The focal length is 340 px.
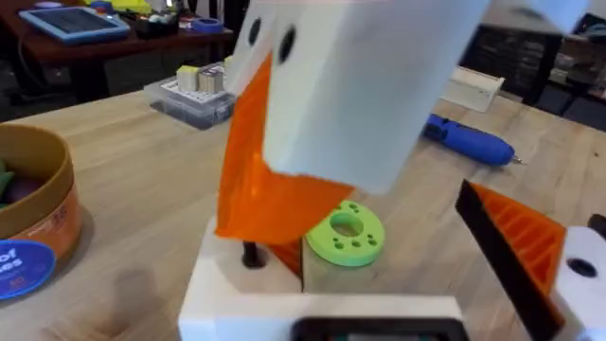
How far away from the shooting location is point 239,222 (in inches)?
3.26

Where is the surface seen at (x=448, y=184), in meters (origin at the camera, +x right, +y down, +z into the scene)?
(0.217, 0.015, 0.504)

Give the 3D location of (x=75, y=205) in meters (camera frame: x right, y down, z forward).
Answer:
(-0.199, 0.027, 0.305)

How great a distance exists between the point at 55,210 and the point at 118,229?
0.090m

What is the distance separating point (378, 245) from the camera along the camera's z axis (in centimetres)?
36.4

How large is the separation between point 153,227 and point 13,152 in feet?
0.467

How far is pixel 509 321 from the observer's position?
0.332m

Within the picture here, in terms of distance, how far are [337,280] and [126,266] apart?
7.98 inches

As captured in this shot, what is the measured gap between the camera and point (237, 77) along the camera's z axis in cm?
11.5

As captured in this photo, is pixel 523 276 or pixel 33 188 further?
pixel 33 188

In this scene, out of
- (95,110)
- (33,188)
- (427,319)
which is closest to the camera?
(427,319)

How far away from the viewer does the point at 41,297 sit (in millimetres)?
287

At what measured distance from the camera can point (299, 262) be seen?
10.6cm

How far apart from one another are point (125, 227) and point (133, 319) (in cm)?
11.0

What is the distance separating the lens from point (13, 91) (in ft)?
6.684

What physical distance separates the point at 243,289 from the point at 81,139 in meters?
0.492

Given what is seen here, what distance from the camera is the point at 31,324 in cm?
26.9

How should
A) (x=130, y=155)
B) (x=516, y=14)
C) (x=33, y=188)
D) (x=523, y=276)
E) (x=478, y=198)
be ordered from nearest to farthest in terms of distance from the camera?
(x=516, y=14) < (x=523, y=276) < (x=478, y=198) < (x=33, y=188) < (x=130, y=155)

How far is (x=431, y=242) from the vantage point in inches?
15.86

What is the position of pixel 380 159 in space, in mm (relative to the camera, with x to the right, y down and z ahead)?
(15, -3, 63)

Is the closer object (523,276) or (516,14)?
(516,14)

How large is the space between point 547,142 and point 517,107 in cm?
16.8

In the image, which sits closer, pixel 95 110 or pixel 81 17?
pixel 95 110
